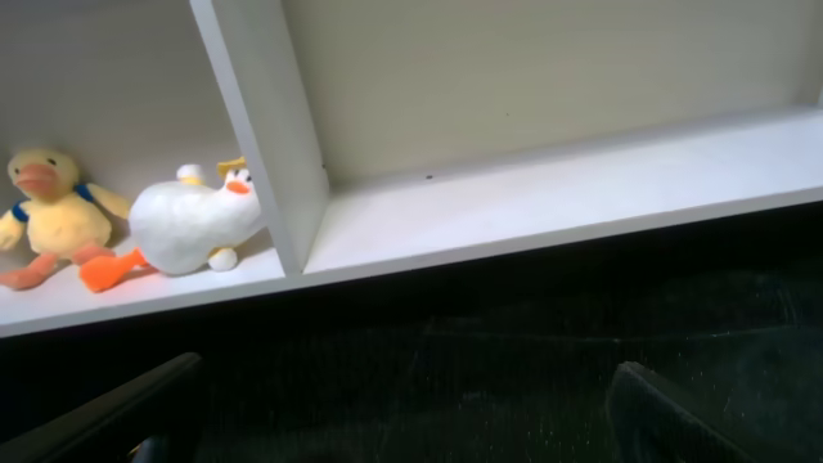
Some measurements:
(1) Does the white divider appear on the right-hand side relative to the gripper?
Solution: nope
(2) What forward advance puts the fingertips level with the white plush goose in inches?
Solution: ~8.2 inches
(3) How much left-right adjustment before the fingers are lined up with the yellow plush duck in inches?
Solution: left: 13.2 inches
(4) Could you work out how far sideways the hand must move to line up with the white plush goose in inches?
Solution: left: 6.6 inches
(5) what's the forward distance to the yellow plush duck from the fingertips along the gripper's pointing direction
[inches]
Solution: ~10.6 inches
